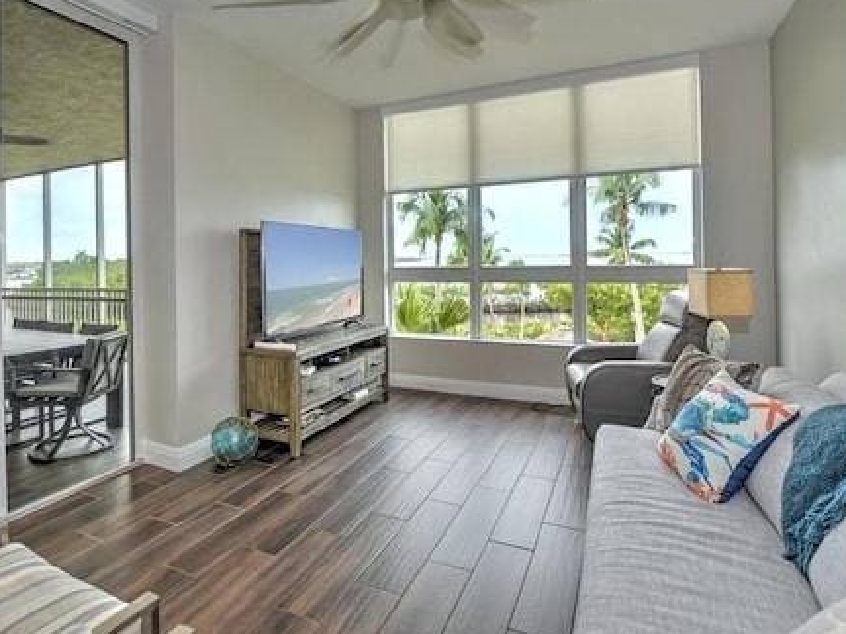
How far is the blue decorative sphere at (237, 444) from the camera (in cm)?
306.2
